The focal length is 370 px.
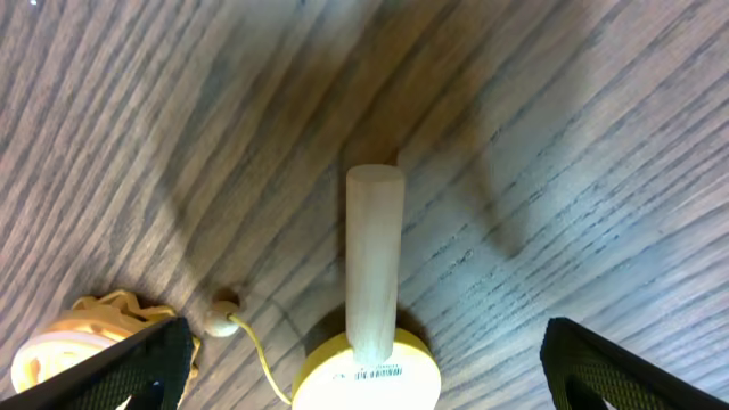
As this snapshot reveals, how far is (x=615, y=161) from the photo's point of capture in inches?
3.82

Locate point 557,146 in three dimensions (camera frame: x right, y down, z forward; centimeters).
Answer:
(5.2, -1.5, 9.7)

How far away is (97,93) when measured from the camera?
99mm

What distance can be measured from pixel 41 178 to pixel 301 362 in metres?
0.104

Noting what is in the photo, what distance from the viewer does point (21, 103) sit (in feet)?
0.334

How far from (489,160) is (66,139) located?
0.120 meters

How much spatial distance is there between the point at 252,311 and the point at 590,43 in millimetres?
126

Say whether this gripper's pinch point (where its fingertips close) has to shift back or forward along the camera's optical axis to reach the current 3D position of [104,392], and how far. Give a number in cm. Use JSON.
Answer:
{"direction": "back", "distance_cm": 2.7}

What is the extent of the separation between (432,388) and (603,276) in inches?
2.56

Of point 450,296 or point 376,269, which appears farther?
point 450,296

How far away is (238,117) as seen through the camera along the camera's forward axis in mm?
99

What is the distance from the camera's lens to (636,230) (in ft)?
0.345

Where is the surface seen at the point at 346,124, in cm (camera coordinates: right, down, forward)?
(-0.4, -2.1, 9.8)

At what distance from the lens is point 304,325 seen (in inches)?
5.09

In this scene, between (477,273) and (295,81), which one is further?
(477,273)

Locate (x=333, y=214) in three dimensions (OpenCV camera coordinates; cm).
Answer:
(-0.8, 0.3, 11.0)

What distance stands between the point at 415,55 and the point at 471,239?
55mm

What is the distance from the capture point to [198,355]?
0.140m

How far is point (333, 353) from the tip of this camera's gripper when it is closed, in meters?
0.021

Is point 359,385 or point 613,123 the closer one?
point 613,123

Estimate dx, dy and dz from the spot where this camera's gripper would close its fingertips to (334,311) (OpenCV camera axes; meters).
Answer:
(-0.009, 0.002, 0.030)

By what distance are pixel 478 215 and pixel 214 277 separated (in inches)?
3.43

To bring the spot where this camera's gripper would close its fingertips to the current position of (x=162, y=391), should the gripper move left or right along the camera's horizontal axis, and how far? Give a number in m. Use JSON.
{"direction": "left", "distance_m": 0.046}

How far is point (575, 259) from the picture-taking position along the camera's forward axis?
111 millimetres

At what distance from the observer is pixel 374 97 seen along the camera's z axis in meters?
0.095
